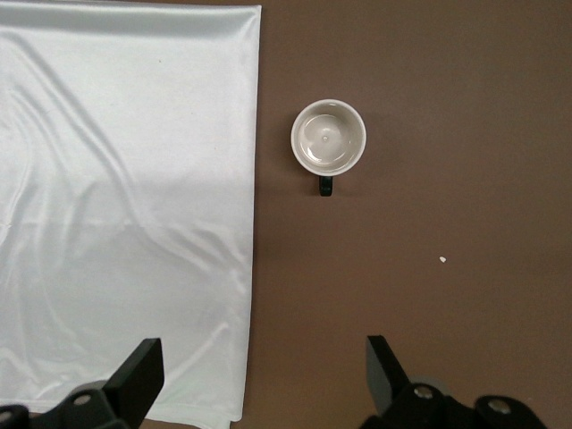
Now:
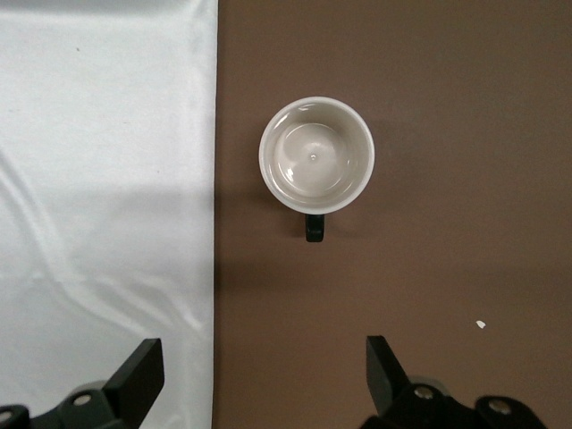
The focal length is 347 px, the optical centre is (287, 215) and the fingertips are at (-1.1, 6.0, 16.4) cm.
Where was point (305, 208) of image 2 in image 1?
[319, 172]
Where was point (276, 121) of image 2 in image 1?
[302, 115]
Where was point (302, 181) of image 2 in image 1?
[317, 155]
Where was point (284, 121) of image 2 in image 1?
[306, 114]
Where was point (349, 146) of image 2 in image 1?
[351, 131]
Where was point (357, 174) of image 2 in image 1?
[355, 150]
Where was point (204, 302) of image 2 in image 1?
[246, 241]
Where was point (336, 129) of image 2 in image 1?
[341, 119]
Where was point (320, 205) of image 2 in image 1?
[330, 170]
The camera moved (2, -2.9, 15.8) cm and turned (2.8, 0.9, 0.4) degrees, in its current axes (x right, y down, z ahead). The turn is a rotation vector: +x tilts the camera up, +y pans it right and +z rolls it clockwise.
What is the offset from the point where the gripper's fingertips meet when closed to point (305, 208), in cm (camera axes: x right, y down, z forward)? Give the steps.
Same point in image 1: (319, 172)
Lens distortion: small, but the point shifts too little to triangulate reliably
Depth ≈ 29.0 cm
Right of the camera = (x − centre x) × depth ÷ focal length = (305 − 287) × 29.0 ÷ 347 = 1.5 cm
Down from the camera = (y − centre y) × depth ÷ focal length = (208 − 215) × 29.0 ÷ 347 = -0.6 cm
Offset = (right, down, depth) − fingertips = (1.5, -0.6, 29.0) − (-1.1, 6.0, 16.4) = (2.6, -6.6, 12.6) cm
Between the fingers? no
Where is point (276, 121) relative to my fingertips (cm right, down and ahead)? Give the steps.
Same point in image 1: (302, 115)
Lens distortion: small
With the camera's turn undone = (302, 115) rotated by (-2.8, -0.9, -0.4) degrees = (296, 133)
Disparity in x = 296 − 276 = 20 px
Pixels from centre = 296 − 287 = 9 px
Depth = (focal length × move right − pixels from centre × move ahead) ÷ disparity = (347 × 2 − 9 × 15.8) ÷ 20 = (694 − 142.2) ÷ 20 = 551.8 ÷ 20 = 27.6 cm
Right of the camera = (x − centre x) × depth ÷ focal length = (276 − 287) × 27.6 ÷ 347 = -0.9 cm
Down from the camera = (y − centre y) × depth ÷ focal length = (121 − 215) × 27.6 ÷ 347 = -7.5 cm
Offset = (right, down, depth) − fingertips = (-0.9, -7.5, 27.6) − (-1.1, 6.0, 16.4) = (0.2, -13.5, 11.2) cm
Between the fingers? no
